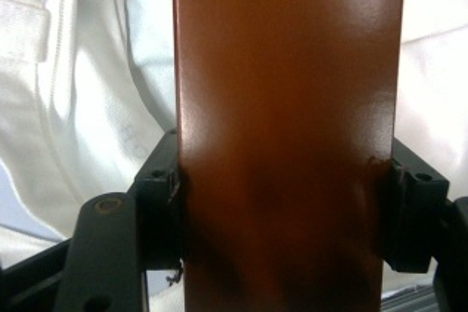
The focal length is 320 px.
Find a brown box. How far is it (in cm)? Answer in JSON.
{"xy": [288, 127], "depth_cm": 7.8}
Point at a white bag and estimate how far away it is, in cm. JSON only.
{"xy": [78, 68], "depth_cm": 16.3}
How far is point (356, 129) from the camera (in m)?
0.08
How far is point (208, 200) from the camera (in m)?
0.08
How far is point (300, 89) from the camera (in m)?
0.08
